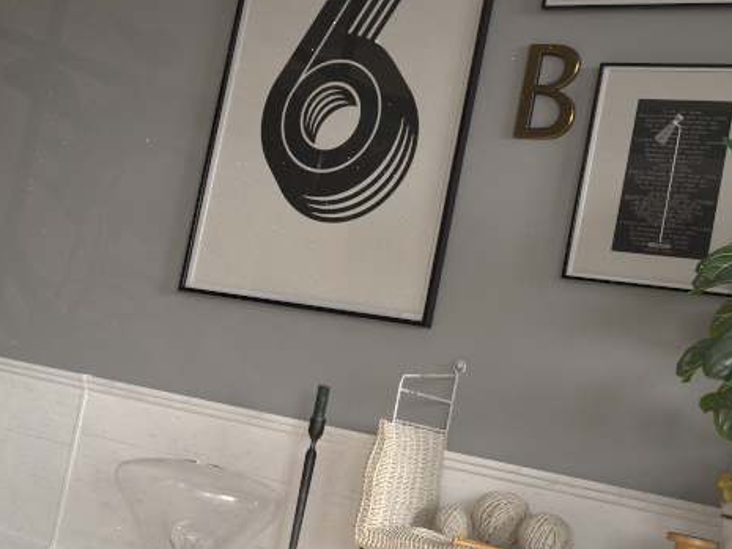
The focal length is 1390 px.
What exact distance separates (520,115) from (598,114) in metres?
0.21

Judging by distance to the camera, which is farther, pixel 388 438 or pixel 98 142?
pixel 98 142

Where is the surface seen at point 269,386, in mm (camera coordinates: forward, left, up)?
(3756, 259, -302)

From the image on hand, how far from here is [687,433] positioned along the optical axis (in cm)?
317

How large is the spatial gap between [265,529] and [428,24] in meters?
1.40

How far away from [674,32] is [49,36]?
2.07m

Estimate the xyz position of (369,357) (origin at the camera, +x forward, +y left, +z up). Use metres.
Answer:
(3.62, -0.01, -0.21)

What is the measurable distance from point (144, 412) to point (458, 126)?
1220mm

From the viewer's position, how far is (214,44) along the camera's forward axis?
409 cm

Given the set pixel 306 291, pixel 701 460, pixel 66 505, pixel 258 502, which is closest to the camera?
pixel 701 460

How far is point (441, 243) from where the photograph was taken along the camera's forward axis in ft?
11.6

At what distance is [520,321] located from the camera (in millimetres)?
3424

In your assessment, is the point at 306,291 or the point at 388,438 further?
the point at 306,291

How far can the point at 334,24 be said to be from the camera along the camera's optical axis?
12.6ft

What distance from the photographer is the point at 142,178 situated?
163 inches

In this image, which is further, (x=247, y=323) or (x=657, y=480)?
(x=247, y=323)

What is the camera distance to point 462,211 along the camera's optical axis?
3.56m

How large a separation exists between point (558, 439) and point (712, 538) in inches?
16.1

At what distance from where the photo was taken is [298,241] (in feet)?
12.4

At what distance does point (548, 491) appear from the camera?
130 inches

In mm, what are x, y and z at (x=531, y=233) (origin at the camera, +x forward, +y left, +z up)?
(3455, -396, 100)

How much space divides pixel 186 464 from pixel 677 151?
54.1 inches

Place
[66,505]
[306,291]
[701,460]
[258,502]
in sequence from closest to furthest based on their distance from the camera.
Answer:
[701,460]
[258,502]
[306,291]
[66,505]
